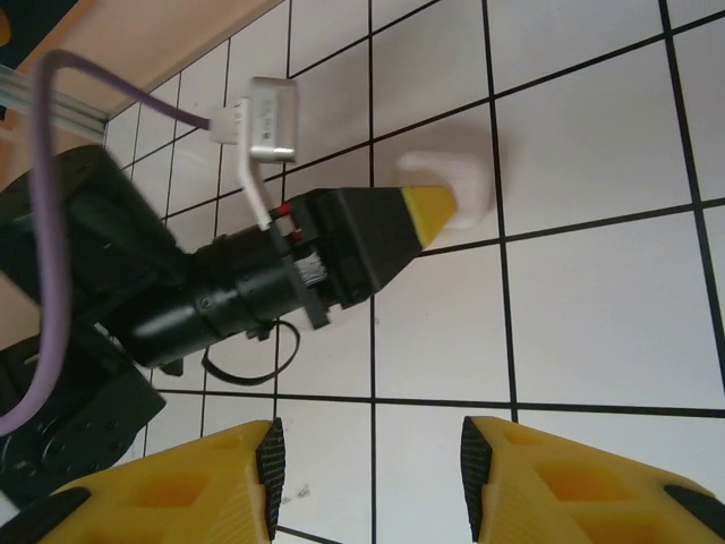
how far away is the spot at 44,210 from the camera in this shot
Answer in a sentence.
Measured from the camera, the spot at 44,210 is 6.5 inches away.
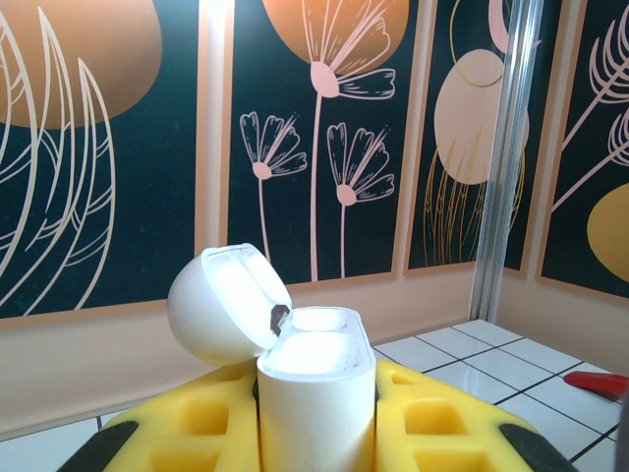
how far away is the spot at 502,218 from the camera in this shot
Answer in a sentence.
Measured from the camera, the spot at 502,218 is 31.6 inches away.
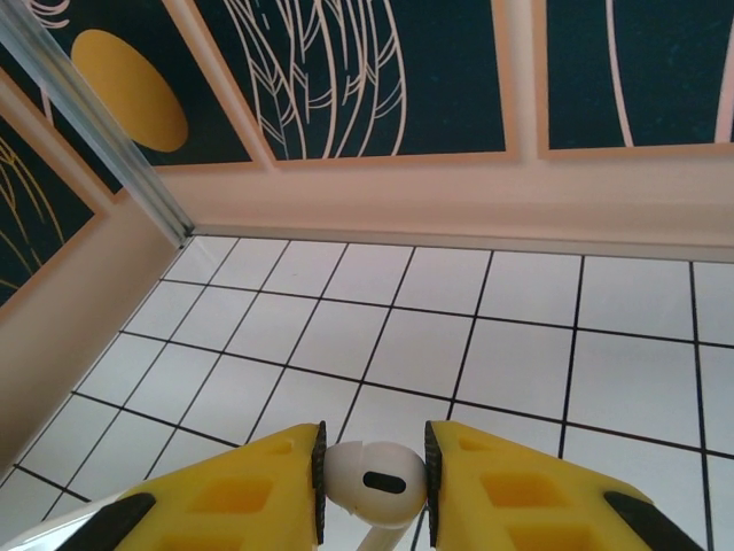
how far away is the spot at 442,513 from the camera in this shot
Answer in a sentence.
Measured from the camera, the spot at 442,513 is 2.9 inches away.
